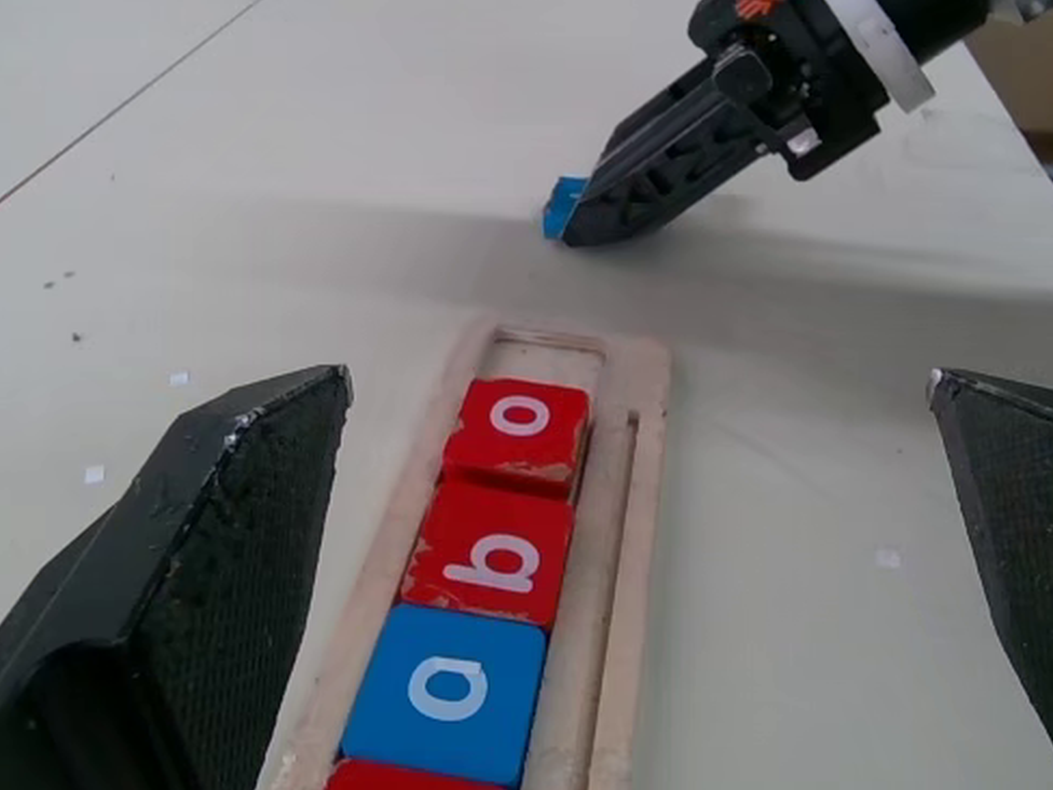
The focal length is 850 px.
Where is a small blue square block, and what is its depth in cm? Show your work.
Location: (449, 683)
Opposite edges: (364, 675), (534, 709)
Apparent size = √((534 - 364)² + (709 - 675)²) = 173 px
Physical size ≈ 3.2 cm
Distance = focal length × physical size / apparent size = 850 × 3.2 / 173 = 15.7 cm
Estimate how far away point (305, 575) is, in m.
0.087
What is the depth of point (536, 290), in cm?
26.3
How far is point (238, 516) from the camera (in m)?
0.071
